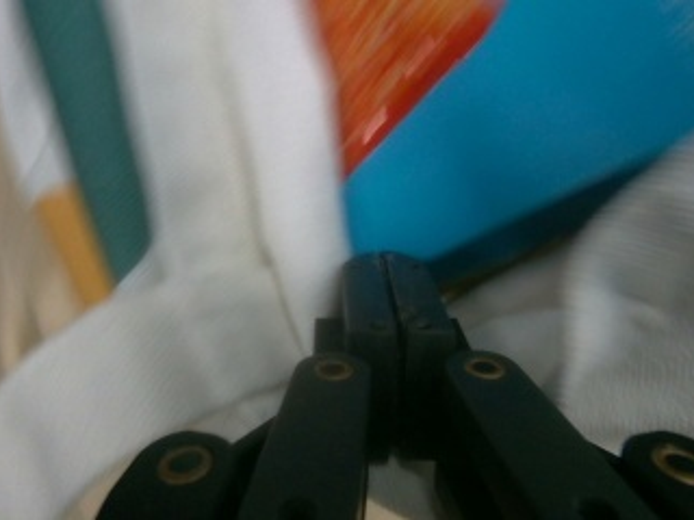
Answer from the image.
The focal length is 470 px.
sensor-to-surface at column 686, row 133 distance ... 109 millimetres
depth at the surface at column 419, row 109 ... 122 millimetres
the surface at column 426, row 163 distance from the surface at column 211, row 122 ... 69 millimetres
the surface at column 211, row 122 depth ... 145 millimetres
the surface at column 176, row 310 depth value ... 137 millimetres
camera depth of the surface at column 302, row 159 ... 127 millimetres
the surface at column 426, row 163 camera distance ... 121 millimetres
